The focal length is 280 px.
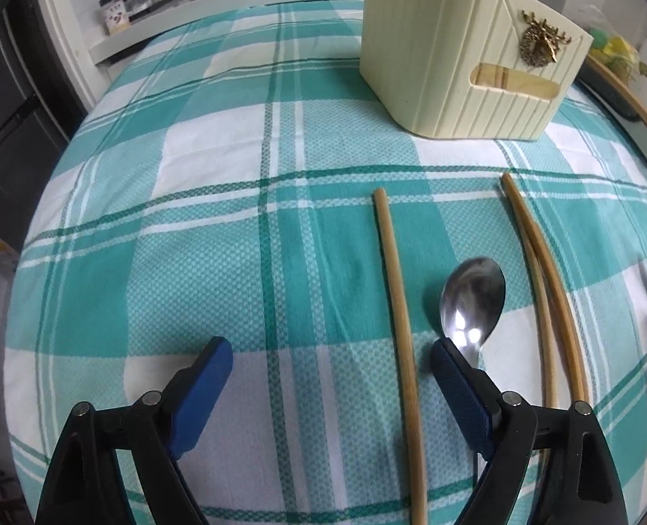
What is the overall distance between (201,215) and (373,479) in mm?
157

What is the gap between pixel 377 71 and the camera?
17.6cm

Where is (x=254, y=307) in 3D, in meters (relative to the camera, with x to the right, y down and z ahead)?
(-0.031, 0.020, 0.122)

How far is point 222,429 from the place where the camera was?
0.10 metres

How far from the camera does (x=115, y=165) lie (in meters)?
0.17

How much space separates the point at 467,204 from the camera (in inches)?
5.75

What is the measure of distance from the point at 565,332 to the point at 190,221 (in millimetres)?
216

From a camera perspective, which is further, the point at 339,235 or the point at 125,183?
the point at 125,183

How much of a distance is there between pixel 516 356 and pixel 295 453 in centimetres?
11.3

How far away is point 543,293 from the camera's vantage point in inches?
4.52

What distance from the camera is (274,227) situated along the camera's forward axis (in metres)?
0.14

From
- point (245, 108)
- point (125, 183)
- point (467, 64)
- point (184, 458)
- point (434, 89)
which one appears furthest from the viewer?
point (245, 108)

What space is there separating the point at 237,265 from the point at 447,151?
0.495 ft

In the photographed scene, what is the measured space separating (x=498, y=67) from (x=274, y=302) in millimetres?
188

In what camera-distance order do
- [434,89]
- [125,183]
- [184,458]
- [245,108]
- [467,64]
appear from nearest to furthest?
[184,458] < [467,64] < [434,89] < [125,183] < [245,108]

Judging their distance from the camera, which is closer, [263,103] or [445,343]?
[445,343]

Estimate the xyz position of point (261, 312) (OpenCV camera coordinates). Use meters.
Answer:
(-0.028, 0.022, 0.121)

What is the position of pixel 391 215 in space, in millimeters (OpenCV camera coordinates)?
(36, -25, 142)

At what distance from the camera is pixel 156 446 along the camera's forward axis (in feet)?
0.16

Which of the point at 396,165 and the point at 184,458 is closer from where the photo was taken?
the point at 184,458

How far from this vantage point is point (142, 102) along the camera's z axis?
0.706 feet

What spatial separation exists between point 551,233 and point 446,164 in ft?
0.28

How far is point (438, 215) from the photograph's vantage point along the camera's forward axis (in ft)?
0.47
